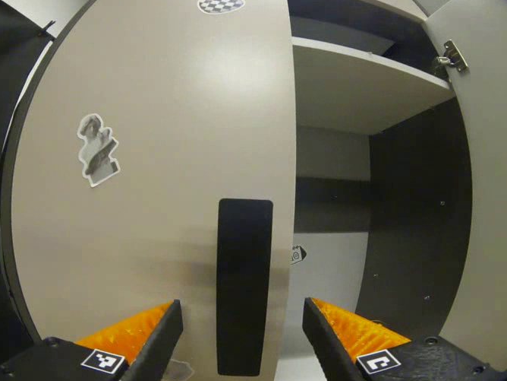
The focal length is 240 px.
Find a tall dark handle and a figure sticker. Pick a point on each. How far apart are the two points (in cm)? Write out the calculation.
Tall dark handle: at (244, 285), depth ≈ 12.8 cm
Figure sticker: at (99, 149), depth ≈ 15.3 cm
Gap in the image plane ≈ 14.6 cm
Depth gap = 15.3 − 12.8 = 2.5 cm
Total distance = √(gap in the image plane² + depth gap²) = √(14.6² + 2.5²) = 14.8 cm
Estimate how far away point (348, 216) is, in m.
0.48
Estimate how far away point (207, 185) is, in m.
0.16
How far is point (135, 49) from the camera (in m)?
0.16
